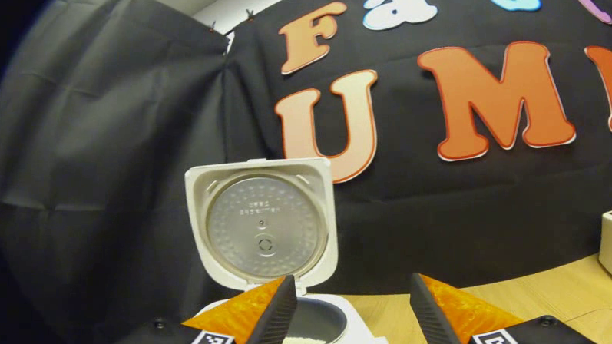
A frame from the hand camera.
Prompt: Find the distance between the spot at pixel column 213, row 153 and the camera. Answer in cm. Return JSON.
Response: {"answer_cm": 90.4}

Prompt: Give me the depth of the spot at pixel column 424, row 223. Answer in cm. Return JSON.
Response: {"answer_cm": 56.1}

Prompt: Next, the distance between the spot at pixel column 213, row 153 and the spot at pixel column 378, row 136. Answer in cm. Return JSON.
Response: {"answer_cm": 62.4}

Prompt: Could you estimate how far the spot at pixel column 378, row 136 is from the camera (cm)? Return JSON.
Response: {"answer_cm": 61.1}

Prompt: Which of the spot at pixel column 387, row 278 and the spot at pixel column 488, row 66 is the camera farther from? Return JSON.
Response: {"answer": "spot at pixel column 387, row 278"}

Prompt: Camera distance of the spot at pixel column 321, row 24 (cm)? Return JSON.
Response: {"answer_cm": 76.5}

